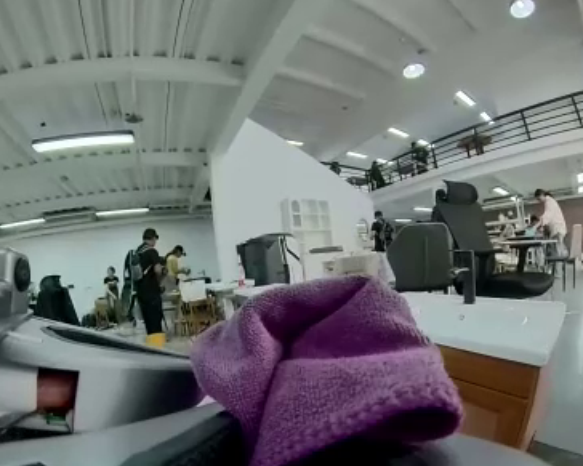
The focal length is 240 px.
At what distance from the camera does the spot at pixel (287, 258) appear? Approximately 324.6 centimeters.
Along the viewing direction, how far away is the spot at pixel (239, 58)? Approximately 213.0 centimeters.
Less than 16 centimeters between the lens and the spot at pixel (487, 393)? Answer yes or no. No.
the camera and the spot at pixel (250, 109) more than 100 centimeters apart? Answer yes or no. Yes.
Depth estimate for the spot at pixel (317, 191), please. Approximately 510.3 centimeters.
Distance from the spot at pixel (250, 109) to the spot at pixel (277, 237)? Approximately 158.4 centimeters.
